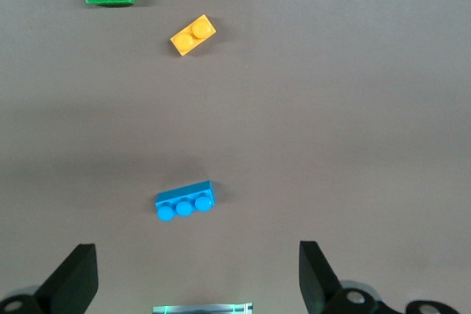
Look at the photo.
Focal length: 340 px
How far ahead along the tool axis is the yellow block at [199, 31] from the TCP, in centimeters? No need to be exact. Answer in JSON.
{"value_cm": 34}
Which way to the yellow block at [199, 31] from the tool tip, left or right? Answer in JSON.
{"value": "left"}
